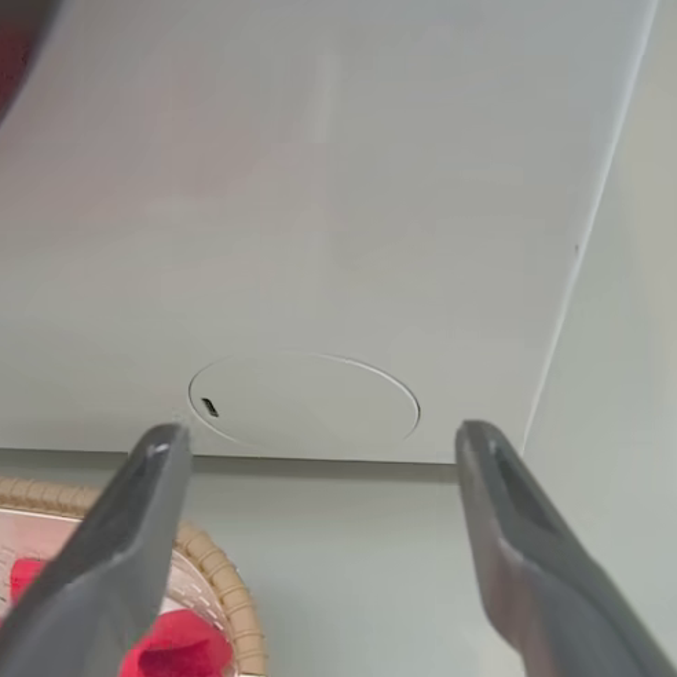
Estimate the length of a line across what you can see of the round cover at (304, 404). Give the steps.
True size: about 11.2 cm
Edges: (187, 401), (419, 408)
Size in pixels = sqrt((419 - 187)^2 + (408 - 401)^2) = 232 px
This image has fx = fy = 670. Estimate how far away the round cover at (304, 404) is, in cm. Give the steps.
Distance from the camera = focal length * true size / size in pixels = 670 * 11.2 / 232 = 32.3 cm
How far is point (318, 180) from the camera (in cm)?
21.4
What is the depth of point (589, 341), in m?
0.43
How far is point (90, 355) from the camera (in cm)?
29.6
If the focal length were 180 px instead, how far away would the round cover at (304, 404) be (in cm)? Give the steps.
Distance from the camera = focal length * true size / size in pixels = 180 * 11.2 / 232 = 8.7 cm
